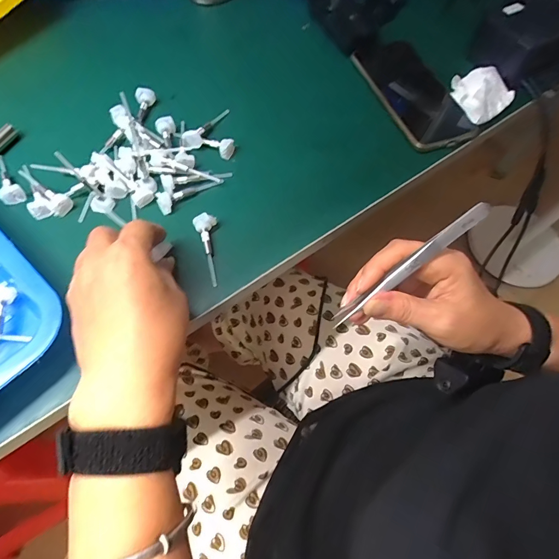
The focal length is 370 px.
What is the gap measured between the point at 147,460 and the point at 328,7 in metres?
0.529

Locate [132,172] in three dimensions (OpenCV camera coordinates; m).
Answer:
(-0.138, -0.101, 0.349)

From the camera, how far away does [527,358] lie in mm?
295

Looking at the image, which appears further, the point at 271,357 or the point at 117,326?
the point at 271,357

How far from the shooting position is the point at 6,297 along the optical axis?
0.924 ft

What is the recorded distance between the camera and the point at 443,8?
1.592 ft

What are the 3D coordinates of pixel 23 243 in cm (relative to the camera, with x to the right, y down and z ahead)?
(-22.0, -3.1, 31.9)

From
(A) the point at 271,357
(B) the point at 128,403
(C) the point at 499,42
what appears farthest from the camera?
(A) the point at 271,357

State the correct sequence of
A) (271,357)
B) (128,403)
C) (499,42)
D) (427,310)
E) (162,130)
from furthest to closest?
1. (271,357)
2. (499,42)
3. (162,130)
4. (427,310)
5. (128,403)

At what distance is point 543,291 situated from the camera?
112.3cm

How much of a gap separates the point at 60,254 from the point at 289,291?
1.085 ft

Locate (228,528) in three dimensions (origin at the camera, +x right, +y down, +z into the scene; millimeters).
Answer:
(-56, 274, 408)

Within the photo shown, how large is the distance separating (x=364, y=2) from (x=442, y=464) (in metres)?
0.469

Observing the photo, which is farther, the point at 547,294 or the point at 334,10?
the point at 547,294

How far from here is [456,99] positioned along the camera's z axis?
15.93 inches

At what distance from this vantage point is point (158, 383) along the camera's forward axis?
0.200m

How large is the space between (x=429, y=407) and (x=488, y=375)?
59 millimetres

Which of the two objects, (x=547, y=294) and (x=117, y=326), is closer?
(x=117, y=326)

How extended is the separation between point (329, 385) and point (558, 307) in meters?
1.029

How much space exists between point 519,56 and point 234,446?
56.7 centimetres

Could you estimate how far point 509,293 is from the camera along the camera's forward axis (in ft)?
3.551

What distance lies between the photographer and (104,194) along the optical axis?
33.6cm

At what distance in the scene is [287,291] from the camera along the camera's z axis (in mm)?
578
